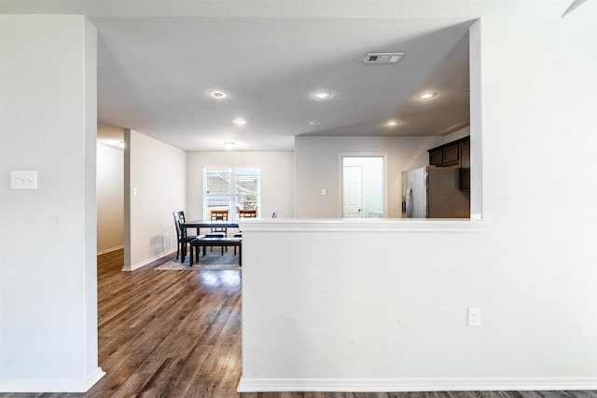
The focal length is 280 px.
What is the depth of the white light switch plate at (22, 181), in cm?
174.0
